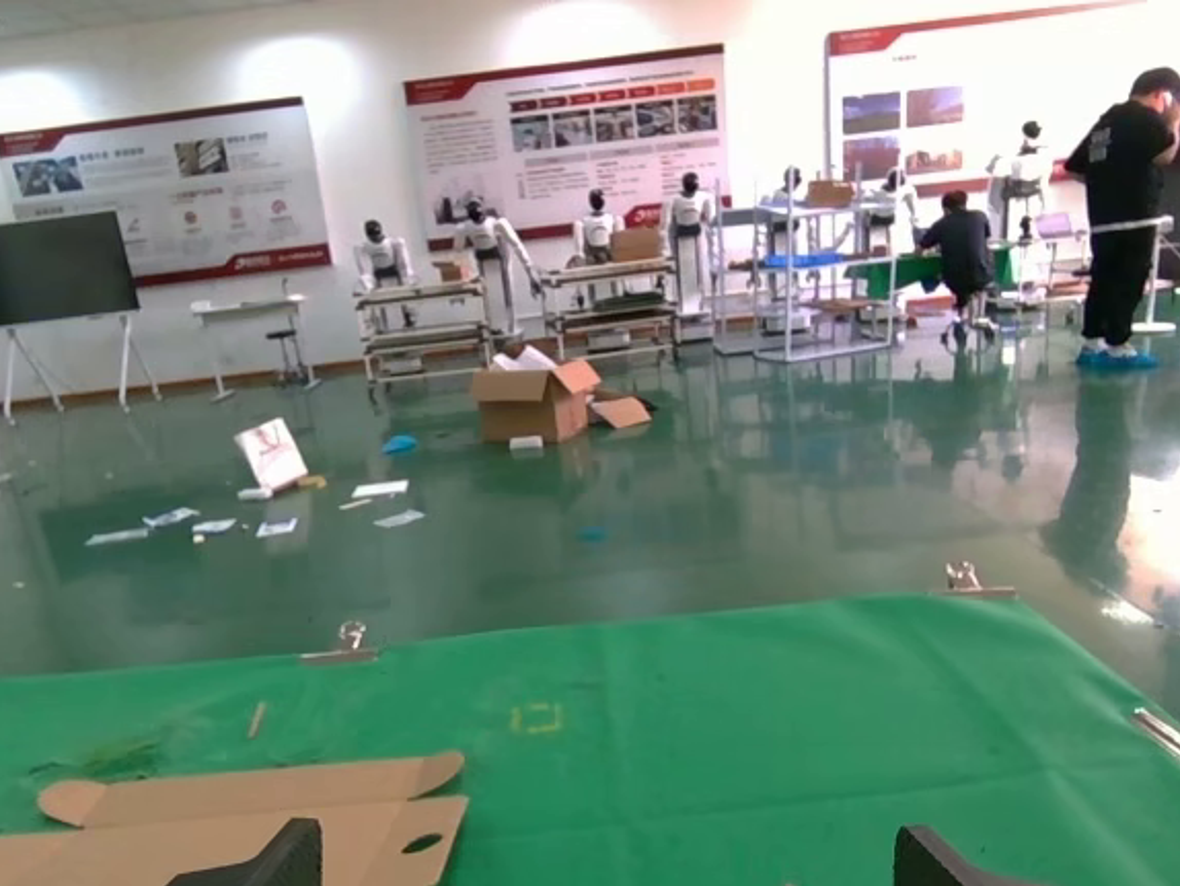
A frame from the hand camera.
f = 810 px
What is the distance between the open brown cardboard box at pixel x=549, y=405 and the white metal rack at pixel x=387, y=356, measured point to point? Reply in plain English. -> About 120.2 inches, straight-line.
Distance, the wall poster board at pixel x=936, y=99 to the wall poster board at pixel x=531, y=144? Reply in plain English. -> I'd say 128.2 inches.
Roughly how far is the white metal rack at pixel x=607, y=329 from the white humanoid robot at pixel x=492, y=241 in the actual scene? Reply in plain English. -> My estimate is 50.1 inches.
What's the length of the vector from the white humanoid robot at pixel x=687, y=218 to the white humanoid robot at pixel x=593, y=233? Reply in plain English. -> It comes to 31.8 inches.
